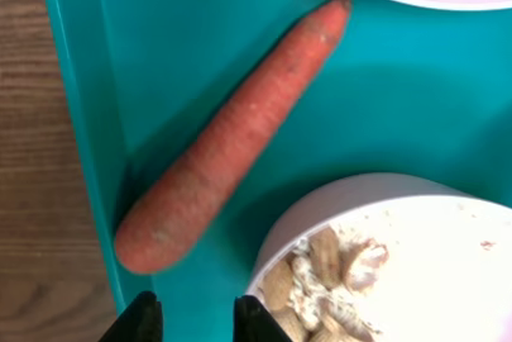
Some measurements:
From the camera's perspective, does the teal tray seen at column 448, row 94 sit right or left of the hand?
right
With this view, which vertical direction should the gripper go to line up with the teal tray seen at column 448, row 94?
up
